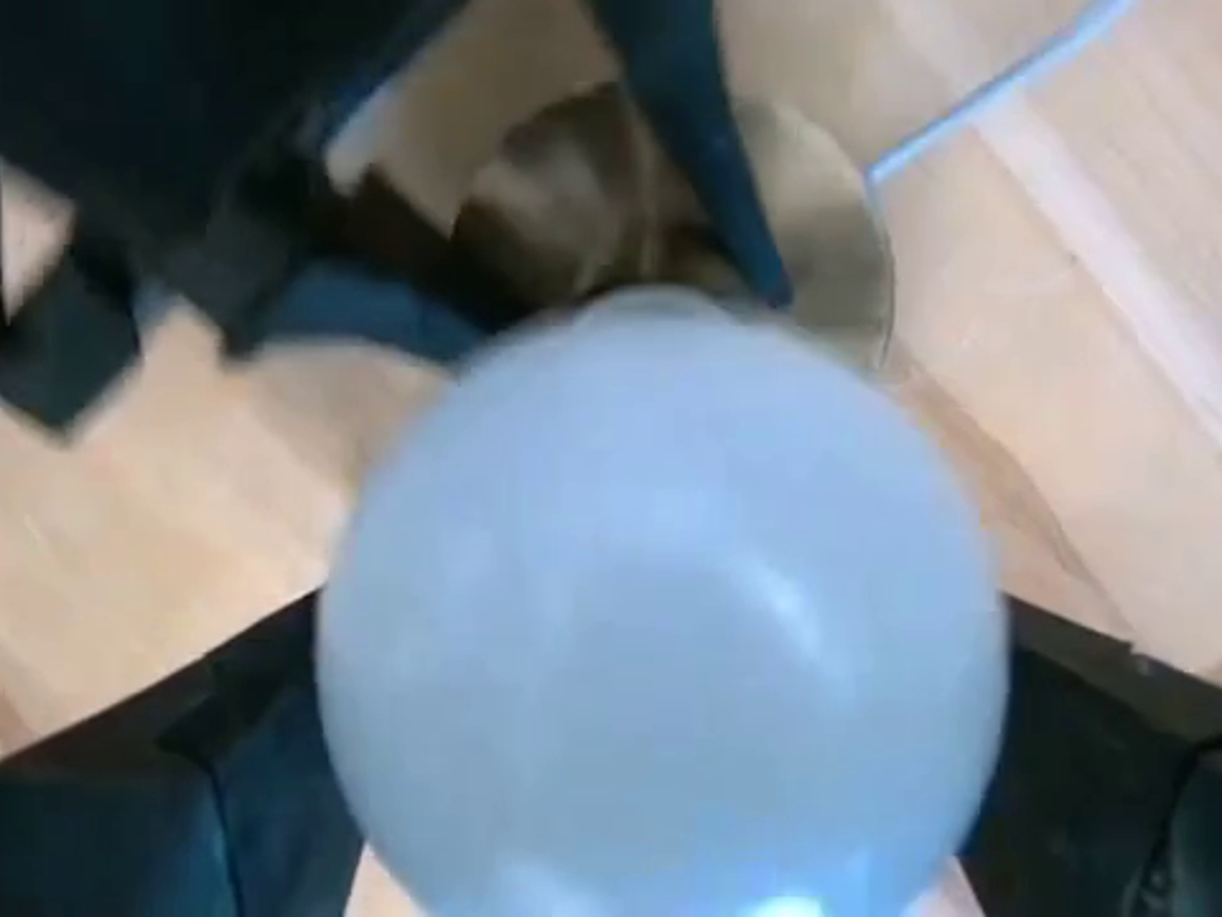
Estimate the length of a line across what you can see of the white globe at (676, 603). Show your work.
Actual size ≈ 6.1 cm
Edge pixels: (319, 603), (1001, 603)
Size in the image = 1001 - 319 = 682 px
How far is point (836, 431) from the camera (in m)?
0.067
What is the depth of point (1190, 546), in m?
0.203
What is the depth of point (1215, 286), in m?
0.180
